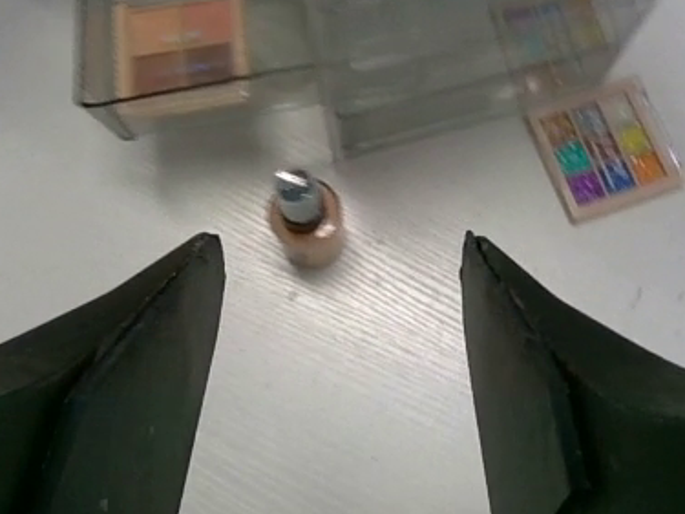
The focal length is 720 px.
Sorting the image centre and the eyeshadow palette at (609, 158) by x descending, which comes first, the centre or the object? the object
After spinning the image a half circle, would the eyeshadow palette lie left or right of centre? left
